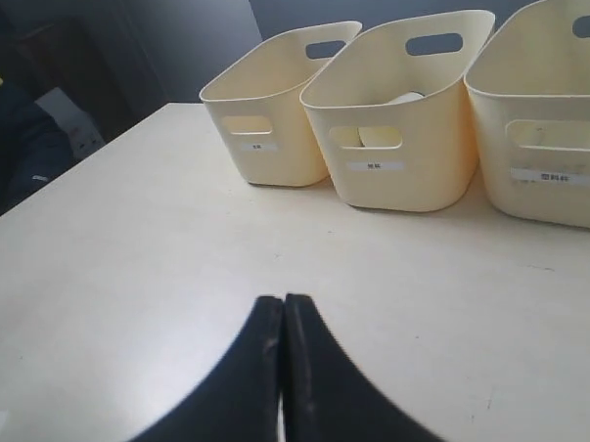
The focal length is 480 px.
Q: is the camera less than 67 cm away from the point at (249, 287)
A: yes
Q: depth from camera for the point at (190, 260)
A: around 60.0 cm
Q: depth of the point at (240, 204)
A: around 67.0 cm
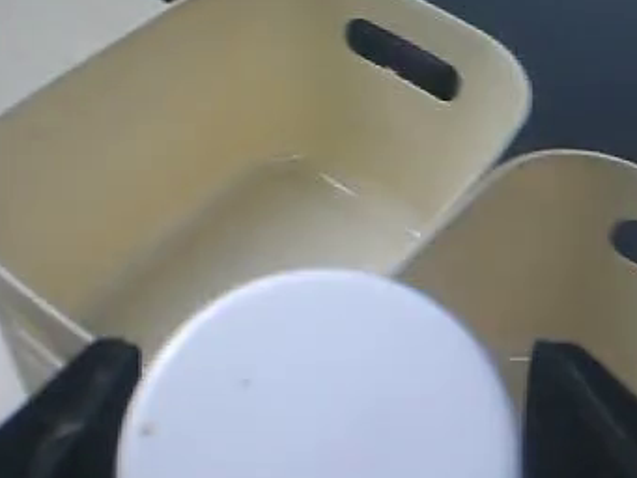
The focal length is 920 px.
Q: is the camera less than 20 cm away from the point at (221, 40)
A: no
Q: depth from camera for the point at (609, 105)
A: around 82.9 cm
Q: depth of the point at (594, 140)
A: around 86.4 cm
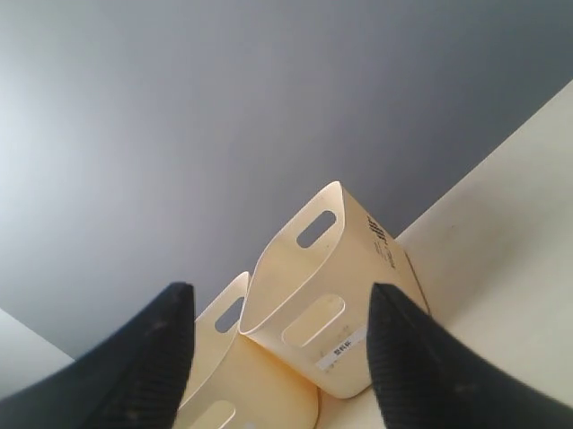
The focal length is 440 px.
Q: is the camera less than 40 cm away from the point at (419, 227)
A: no
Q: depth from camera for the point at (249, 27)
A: around 86.0 cm
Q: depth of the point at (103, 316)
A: around 116.5 cm
